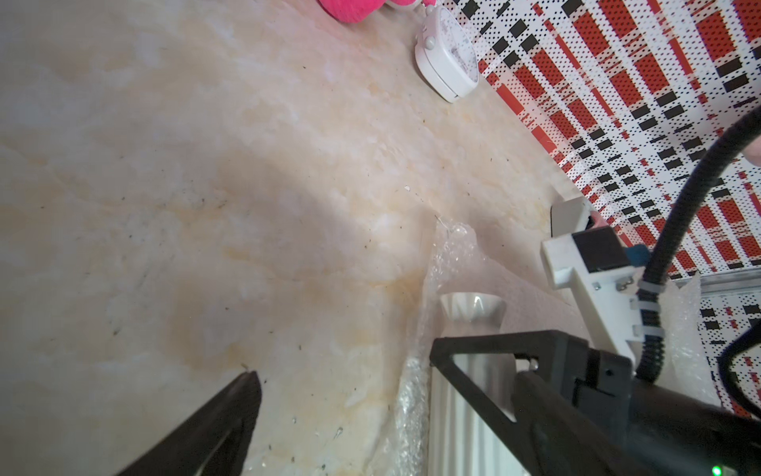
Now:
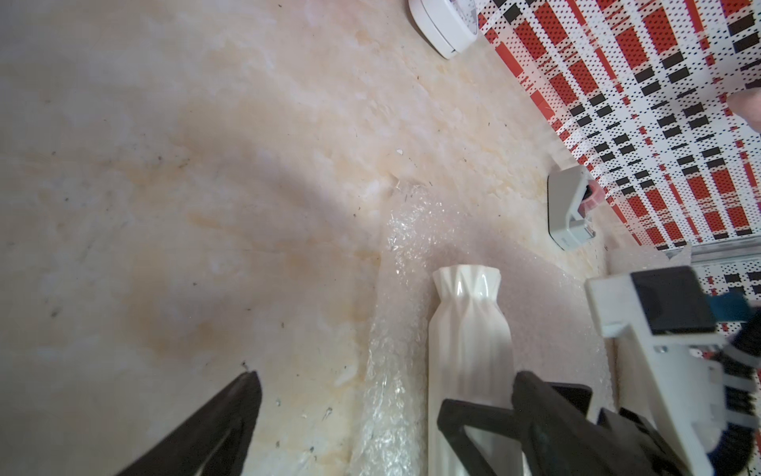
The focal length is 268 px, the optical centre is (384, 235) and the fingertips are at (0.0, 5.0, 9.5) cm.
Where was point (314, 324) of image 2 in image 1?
[327, 347]
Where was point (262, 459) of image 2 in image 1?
[278, 472]
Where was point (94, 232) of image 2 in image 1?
[150, 264]
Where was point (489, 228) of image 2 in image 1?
[494, 258]
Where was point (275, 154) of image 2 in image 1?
[297, 194]
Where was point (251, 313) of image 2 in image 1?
[272, 336]
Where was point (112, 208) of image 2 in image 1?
[164, 243]
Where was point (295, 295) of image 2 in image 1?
[312, 320]
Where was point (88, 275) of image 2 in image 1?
[143, 300]
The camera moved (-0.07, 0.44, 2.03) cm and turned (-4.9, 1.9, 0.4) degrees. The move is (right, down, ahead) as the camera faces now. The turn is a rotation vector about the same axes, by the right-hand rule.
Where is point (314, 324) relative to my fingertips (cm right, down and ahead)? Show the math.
Match in image 1: (327, 347)
Lens distortion: small
Corrected for the turn = (327, 347) rotated by (4.9, -1.9, -0.4) degrees = (320, 322)
Disparity in x = 320 - 314 = 6 px, too small to triangulate
Estimated depth ~ 16.7 cm
Right of the camera ~ -4.4 cm
Down from the camera ~ 5.2 cm
From the fingertips = (right, down, depth) - fingertips = (-4.4, 5.2, 16.7) - (0.0, 5.0, 9.5) = (-4.4, 0.2, 7.2) cm
If I closed now, would that point be between the fingertips? no
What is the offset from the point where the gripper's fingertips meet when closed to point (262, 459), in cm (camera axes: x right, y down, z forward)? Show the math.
Match in image 1: (278, 472)
Lens distortion: small
Corrected for the turn = (278, 472) rotated by (4.9, -1.9, -0.4) degrees = (277, 437)
Disparity in y = 437 - 459 = -22 px
Pixels from centre = 437 - 235 = 202 px
Depth = (focal length * move down - pixels from centre * move ahead) / disparity = (268 * 0.44 - 202 * 2.03) / (-22) = (117.92 - 410.06) / (-22) = -292.14 / (-22) = 13.3 cm
Right of the camera ~ -6.1 cm
Down from the camera ~ 10.5 cm
From the fingertips = (right, down, depth) - fingertips = (-6.1, 10.5, 13.3) - (0.0, 5.0, 9.5) = (-6.1, 5.5, 3.8) cm
If I closed now, would that point be between the fingertips? no
